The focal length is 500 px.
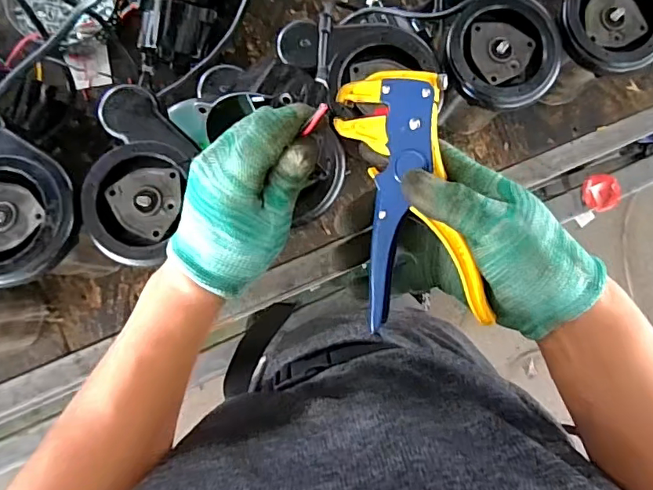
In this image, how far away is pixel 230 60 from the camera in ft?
2.15

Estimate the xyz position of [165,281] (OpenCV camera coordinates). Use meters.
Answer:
(-0.106, 0.022, 0.355)

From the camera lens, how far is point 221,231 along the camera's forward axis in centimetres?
33.2

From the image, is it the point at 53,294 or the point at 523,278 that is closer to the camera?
the point at 523,278

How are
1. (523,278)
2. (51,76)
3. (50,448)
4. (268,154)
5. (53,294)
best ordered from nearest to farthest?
(523,278), (268,154), (50,448), (51,76), (53,294)

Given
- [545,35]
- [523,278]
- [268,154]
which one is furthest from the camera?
[545,35]

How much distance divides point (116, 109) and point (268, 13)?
0.919 feet

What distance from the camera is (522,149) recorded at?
650 millimetres

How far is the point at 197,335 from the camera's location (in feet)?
1.19

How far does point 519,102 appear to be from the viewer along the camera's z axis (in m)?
0.47

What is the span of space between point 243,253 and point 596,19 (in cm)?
43.3

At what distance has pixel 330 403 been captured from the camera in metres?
0.36

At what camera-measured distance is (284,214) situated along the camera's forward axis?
34.2 centimetres

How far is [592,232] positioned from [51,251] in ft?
4.42

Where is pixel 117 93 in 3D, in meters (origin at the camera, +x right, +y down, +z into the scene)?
(-0.194, -0.144, 0.479)

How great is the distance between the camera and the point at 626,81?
634 millimetres

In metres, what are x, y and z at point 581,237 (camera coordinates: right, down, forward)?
(0.745, -0.022, 1.398)

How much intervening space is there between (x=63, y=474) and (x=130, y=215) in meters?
0.22

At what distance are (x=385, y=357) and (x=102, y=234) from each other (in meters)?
0.28

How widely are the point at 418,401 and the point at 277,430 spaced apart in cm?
9.8

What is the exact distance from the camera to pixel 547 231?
0.28 m

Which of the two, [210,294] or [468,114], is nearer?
[210,294]

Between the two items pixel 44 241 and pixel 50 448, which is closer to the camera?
pixel 50 448
